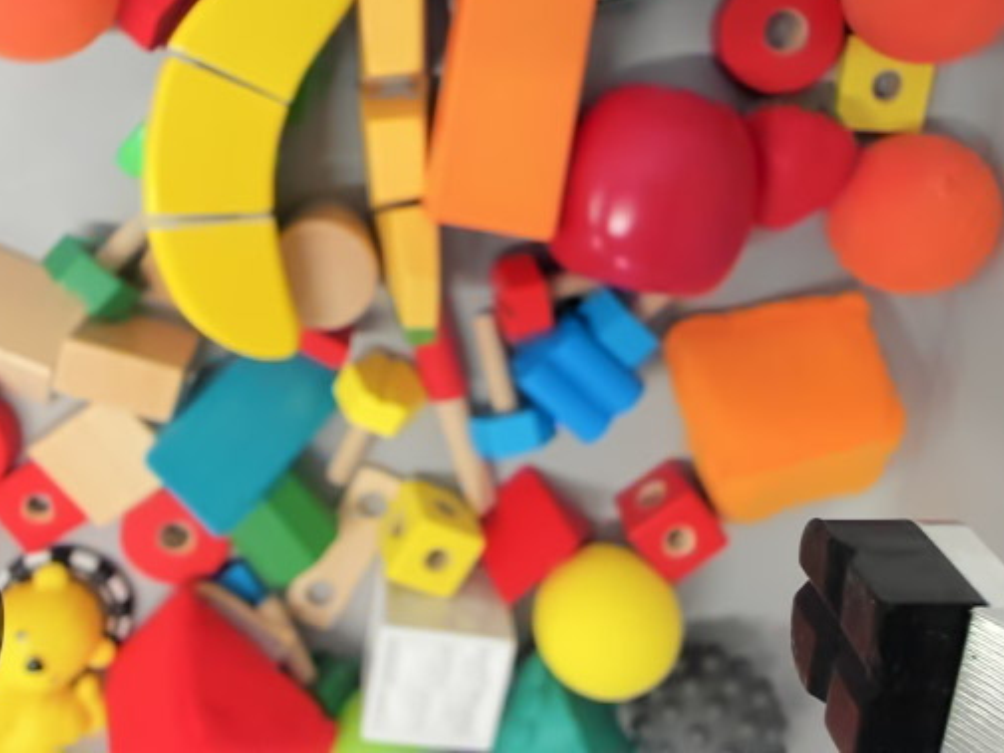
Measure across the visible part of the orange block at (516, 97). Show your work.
Real size: about 4.6 cm
Endpoints: (442, 85), (576, 108)
Size in pixels = sqrt((576 - 442)^2 + (108 - 85)^2) = 136 px
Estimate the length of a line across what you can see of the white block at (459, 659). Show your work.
Real size: about 6.0 cm
Endpoints: (367, 653), (513, 663)
Size in pixels = sqrt((513 - 367)^2 + (663 - 653)^2) = 146 px
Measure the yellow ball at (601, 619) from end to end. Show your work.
Real size: about 6.3 cm
Endpoints: (553, 571), (662, 680)
Size in pixels = sqrt((662 - 553)^2 + (680 - 571)^2) = 154 px
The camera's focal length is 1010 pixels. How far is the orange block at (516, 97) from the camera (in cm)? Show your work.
Distance = focal length * real size / size in pixels = 1010 * 4.6 / 136 = 34.2 cm
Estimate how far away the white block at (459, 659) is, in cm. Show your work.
Distance = focal length * real size / size in pixels = 1010 * 6.0 / 146 = 41.5 cm
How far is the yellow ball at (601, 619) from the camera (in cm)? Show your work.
Distance = focal length * real size / size in pixels = 1010 * 6.3 / 154 = 41.3 cm
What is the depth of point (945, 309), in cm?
43.6
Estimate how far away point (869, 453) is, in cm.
40.2
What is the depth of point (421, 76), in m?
0.369
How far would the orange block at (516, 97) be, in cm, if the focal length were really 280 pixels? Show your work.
Distance = focal length * real size / size in pixels = 280 * 4.6 / 136 = 9.5 cm
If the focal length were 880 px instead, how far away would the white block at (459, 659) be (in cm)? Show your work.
Distance = focal length * real size / size in pixels = 880 * 6.0 / 146 = 36.2 cm
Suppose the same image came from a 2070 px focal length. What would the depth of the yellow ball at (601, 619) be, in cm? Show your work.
Distance = focal length * real size / size in pixels = 2070 * 6.3 / 154 = 84.7 cm
